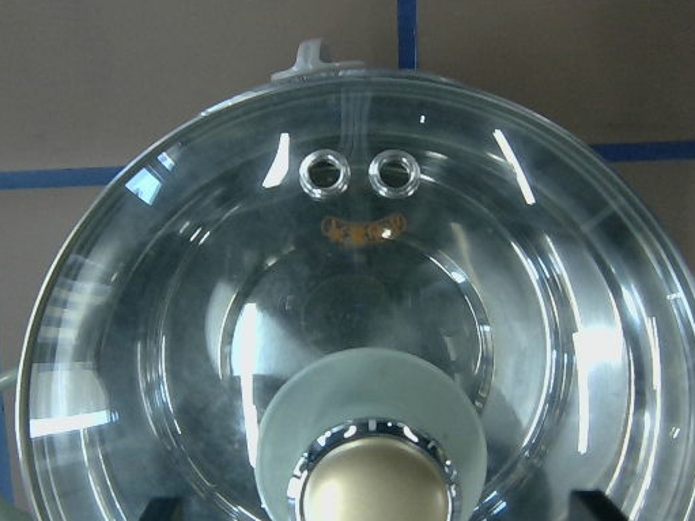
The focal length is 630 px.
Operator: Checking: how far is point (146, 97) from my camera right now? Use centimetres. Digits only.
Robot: 33.5
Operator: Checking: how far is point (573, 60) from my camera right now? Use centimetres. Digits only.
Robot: 33.7
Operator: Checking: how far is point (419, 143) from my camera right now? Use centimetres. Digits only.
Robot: 22.1
